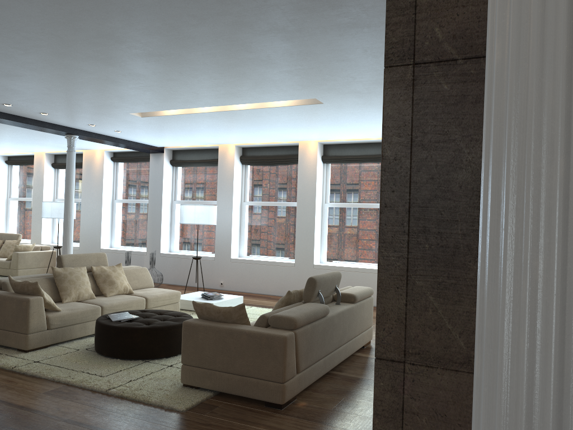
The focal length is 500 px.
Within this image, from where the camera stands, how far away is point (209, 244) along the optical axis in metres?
10.8

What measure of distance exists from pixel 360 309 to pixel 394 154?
4.17 meters

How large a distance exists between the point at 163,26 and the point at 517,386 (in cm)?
407

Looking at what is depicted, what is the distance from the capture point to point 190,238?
11064mm

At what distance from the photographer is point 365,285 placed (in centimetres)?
897

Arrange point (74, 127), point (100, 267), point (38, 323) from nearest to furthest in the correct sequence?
1. point (38, 323)
2. point (100, 267)
3. point (74, 127)

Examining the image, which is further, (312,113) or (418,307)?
(312,113)

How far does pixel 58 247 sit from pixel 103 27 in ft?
27.0

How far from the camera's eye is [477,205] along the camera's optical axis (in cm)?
158

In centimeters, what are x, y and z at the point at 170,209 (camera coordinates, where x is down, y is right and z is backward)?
(-13, -263, -1128)

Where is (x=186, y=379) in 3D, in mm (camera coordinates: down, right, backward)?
(1410, -862, -4261)

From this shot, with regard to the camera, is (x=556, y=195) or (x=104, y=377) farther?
(x=104, y=377)

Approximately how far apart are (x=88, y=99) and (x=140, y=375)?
385 cm

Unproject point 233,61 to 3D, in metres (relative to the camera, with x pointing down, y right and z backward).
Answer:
(-1.47, -0.51, -4.78)

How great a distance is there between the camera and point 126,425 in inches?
138

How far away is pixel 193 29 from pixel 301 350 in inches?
109

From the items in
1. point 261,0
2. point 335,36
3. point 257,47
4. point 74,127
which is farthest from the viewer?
point 74,127

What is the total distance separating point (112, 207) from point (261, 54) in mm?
8620

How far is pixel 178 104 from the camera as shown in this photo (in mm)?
6667

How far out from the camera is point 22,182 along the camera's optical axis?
44.5 feet

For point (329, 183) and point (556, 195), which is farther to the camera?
point (329, 183)

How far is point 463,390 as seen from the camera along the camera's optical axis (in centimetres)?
159

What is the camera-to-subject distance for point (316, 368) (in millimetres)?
4471
